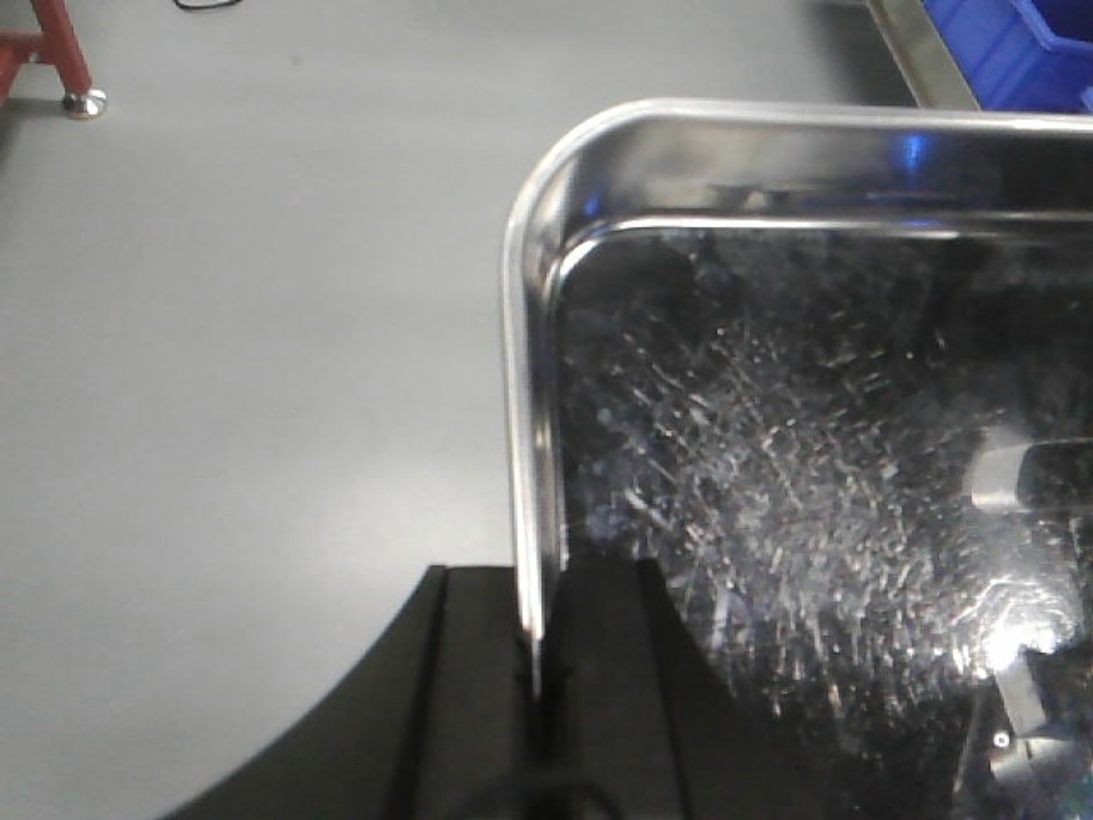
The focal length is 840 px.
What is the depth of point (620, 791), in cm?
8.1
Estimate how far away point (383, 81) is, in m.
1.750
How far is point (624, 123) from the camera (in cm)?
17.8
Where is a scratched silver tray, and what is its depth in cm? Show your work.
Pixel: (798, 332)
Edge pixels: (798, 110), (798, 757)
Apparent size = 757 - 110 = 647 px
Physical size ≈ 13.6 cm
Distance from the camera = focal length · physical size / apparent size = 840 · 13.6 / 647 = 17.7 cm
